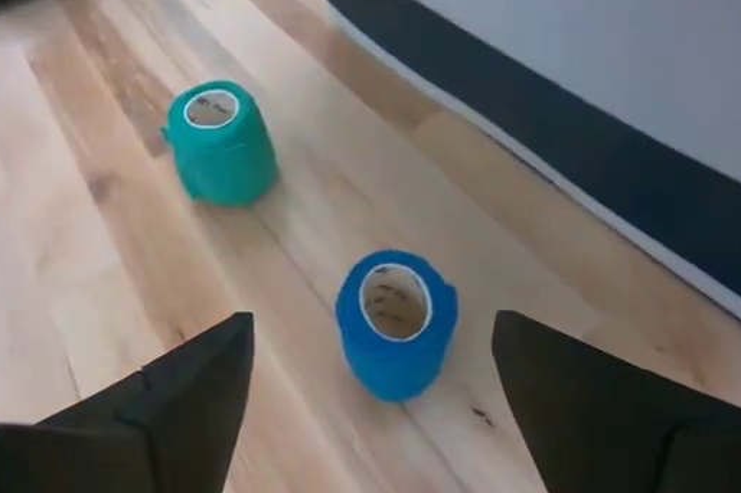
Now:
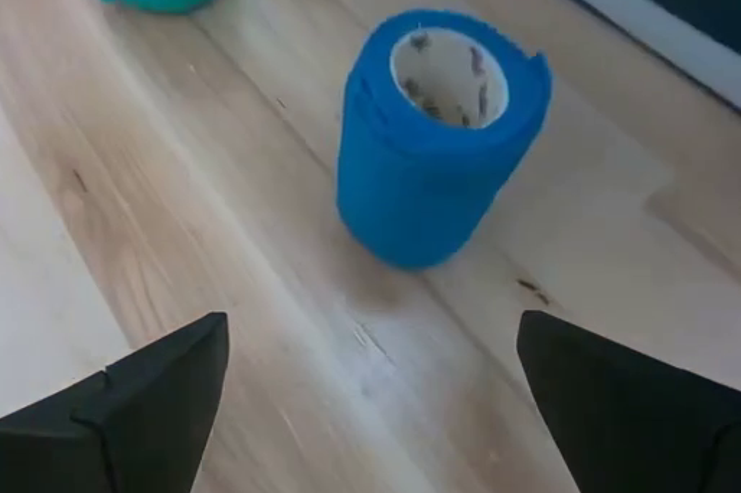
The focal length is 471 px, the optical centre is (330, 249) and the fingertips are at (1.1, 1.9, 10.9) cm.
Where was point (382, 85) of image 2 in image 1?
[354, 310]
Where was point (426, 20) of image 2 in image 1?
[385, 258]
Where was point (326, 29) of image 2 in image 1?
[348, 212]
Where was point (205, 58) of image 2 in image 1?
[262, 242]
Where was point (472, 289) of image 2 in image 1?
[438, 415]
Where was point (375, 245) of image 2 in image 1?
[369, 385]
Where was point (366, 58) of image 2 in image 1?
[346, 288]
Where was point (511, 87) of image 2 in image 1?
[433, 304]
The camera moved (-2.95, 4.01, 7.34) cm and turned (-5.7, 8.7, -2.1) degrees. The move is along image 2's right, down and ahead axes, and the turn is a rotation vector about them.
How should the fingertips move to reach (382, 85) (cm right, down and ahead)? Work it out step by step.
In image 1: (354, 310)
Lens distortion: small
Without the rotation = (354, 310) rotated by (5.7, -8.7, 2.1) degrees = (281, 262)
Parallax in y = 262 − 85 = 177 px
Pixels from centre = 262 − 249 = 13 px
Depth = (focal length × move down − pixels from centre × move ahead) / parallax = (471 × 4.01 − 13 × 7.34) / 177 = (1888.71 − 95.42) / 177 = 1793.29 / 177 = 10.1 cm
Right of the camera = (x − centre x) × depth / focal length = (382 − 330) × 10.1 / 471 = 1.1 cm
Down from the camera = (y − centre y) × depth / focal length = (85 − 249) × 10.1 / 471 = -3.5 cm
From the fingertips = (right, down, depth) − fingertips = (1.1, -3.5, 10.1) − (1.1, 1.9, 10.9) = (0.0, -5.4, -0.8) cm
Between the fingers? no
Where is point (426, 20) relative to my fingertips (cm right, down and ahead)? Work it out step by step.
In image 1: (385, 258)
Lens distortion: small
Without the rotation = (385, 258) rotated by (5.7, -8.7, 2.1) degrees = (314, 212)
Parallax in y = 212 − 20 = 192 px
Pixels from centre = 212 − 249 = -37 px
Depth = (focal length × move down − pixels from centre × move ahead) / parallax = (471 × 4.01 − (-37) × 7.34) / 192 = (1888.71 − (-271.58)) / 192 = 2160.29 / 192 = 11.3 cm
Right of the camera = (x − centre x) × depth / focal length = (426 − 330) × 11.3 / 471 = 2.3 cm
Down from the camera = (y − centre y) × depth / focal length = (20 − 249) × 11.3 / 471 = -5.5 cm
From the fingertips = (right, down, depth) − fingertips = (2.3, -5.5, 11.3) − (1.1, 1.9, 10.9) = (1.2, -7.4, 0.4) cm
Between the fingers? no
